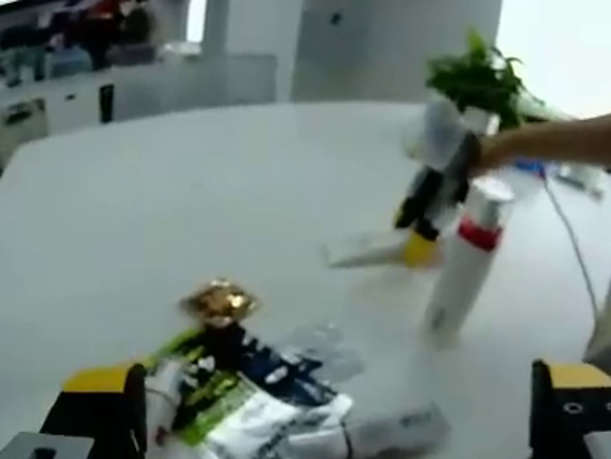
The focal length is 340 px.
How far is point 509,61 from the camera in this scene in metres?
0.852

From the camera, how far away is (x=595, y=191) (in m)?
0.808

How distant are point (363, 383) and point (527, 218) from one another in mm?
523

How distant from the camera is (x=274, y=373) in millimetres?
270

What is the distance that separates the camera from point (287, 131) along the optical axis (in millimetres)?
880

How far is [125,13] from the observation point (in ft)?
10.060

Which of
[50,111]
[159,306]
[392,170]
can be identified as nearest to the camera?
[159,306]

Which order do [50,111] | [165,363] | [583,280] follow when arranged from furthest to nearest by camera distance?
[50,111] > [583,280] > [165,363]

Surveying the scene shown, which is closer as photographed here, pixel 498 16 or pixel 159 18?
pixel 498 16

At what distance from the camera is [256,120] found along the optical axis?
3.140ft

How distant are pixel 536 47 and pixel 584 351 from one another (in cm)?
231.4

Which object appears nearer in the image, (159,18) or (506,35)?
(506,35)

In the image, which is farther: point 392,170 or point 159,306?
point 392,170

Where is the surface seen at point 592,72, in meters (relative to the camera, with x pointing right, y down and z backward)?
(1.838, -1.011, -1.422)

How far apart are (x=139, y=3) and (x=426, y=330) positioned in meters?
4.483

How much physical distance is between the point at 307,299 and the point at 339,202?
23.9cm

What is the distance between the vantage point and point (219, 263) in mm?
396

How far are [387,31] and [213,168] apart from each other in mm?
2587

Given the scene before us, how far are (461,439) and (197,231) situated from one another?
393 millimetres

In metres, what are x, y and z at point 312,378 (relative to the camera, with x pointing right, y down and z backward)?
(0.005, 0.126, -0.268)

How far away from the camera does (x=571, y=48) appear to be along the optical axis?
1474mm

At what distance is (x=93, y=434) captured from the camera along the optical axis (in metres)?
0.061

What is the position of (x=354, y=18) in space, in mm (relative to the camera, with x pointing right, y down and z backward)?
(422, -1936, -2665)
